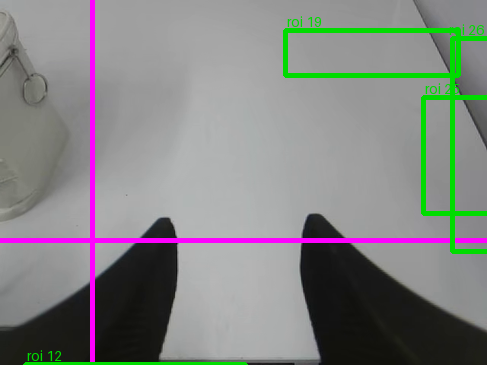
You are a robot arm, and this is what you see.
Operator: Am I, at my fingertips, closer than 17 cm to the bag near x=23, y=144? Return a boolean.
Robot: False
